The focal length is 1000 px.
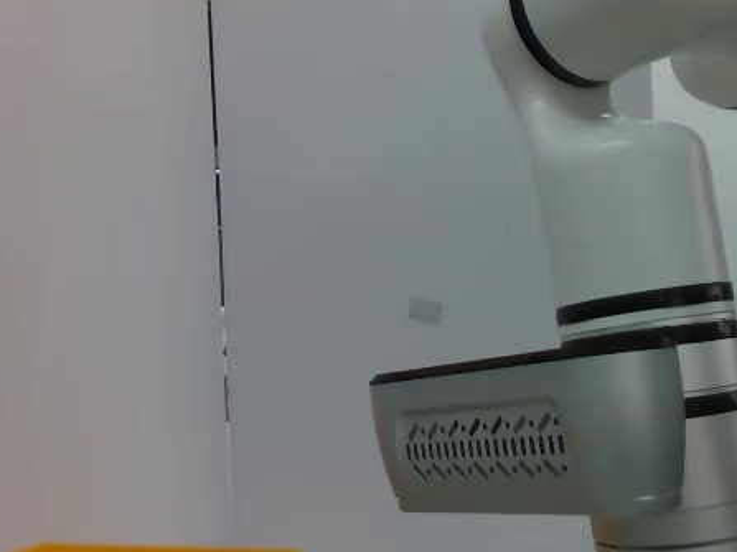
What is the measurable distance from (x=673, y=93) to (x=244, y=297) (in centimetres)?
179.2

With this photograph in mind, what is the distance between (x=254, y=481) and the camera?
93.3 cm

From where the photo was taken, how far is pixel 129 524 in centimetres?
79.2

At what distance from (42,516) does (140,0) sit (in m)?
0.43

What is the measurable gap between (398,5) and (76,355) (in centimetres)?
41.4

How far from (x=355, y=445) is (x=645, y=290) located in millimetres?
577

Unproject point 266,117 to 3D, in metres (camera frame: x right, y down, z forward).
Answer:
(-0.095, -0.147, 0.939)

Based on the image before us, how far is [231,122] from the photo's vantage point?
95.0 cm

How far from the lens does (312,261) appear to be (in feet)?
3.02

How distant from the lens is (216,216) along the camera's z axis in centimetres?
95.1

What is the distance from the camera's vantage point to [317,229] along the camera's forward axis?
920mm

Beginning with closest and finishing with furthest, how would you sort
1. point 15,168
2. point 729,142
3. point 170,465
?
point 15,168
point 170,465
point 729,142

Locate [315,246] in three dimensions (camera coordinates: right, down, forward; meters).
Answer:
(-0.048, -0.027, 0.920)

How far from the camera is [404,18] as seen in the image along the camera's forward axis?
0.90m

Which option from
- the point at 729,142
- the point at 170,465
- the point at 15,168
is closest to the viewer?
the point at 15,168

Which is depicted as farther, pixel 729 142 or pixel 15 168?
pixel 729 142

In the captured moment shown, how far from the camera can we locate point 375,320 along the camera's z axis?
0.90 m

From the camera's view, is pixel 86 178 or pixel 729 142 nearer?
pixel 86 178

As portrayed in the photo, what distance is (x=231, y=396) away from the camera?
37.07 inches

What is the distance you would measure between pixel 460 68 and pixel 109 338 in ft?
1.23

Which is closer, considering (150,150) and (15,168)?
(15,168)

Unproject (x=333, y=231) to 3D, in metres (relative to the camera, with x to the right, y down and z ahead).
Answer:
(-0.031, -0.041, 0.914)

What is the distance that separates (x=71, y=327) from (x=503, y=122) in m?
0.39
